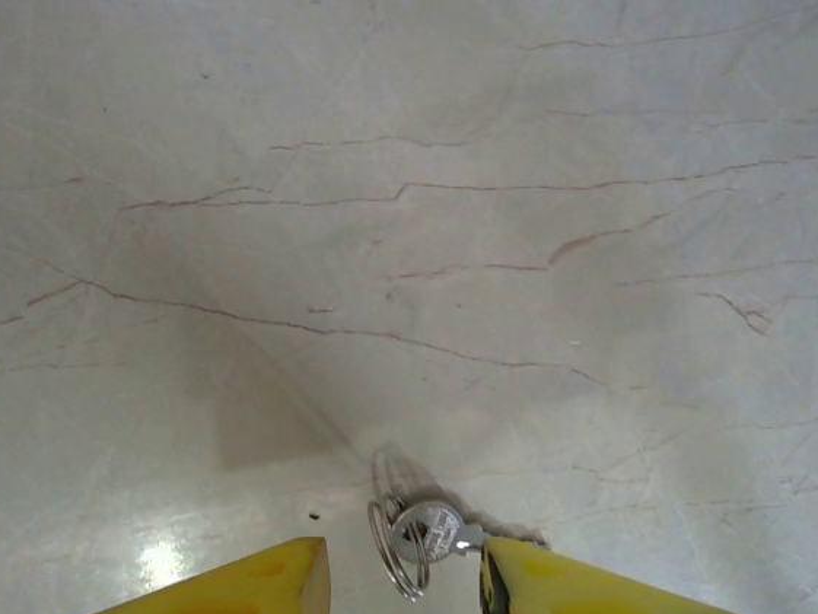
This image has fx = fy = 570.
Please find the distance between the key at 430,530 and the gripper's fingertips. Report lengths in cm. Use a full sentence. From the fingertips, the distance to the key at 430,530 comes to 3.6 cm.
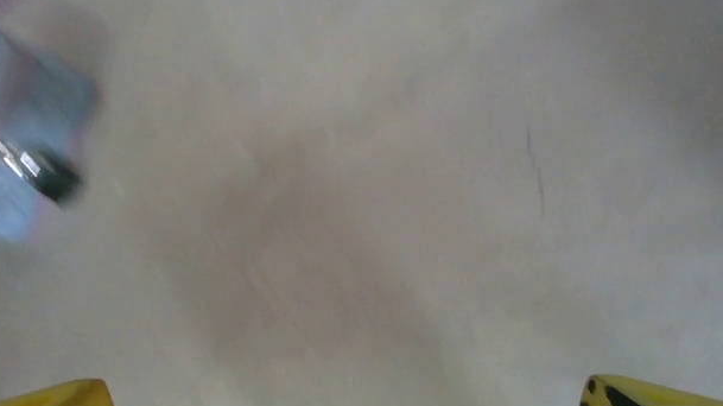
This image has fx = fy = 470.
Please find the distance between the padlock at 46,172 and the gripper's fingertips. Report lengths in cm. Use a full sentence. From the fingertips, the distance to the padlock at 46,172 comes to 41.7 cm.
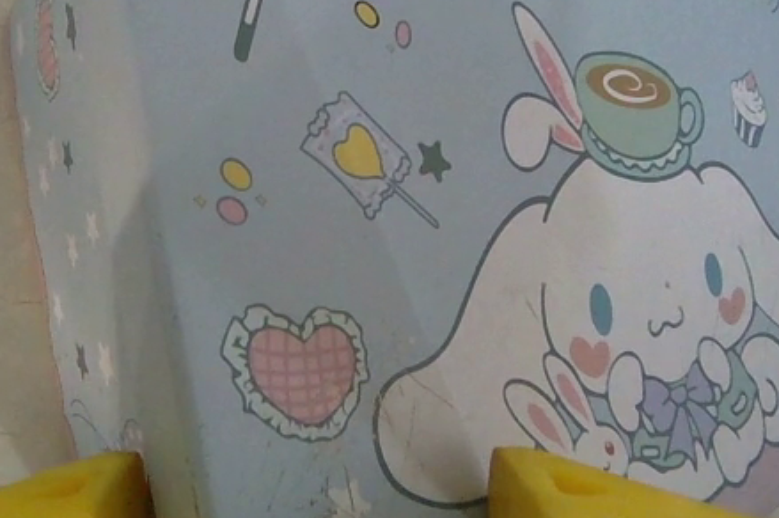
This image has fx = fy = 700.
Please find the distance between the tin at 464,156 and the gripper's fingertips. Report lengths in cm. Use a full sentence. From the fingertips, the distance to the tin comes to 5.1 cm.
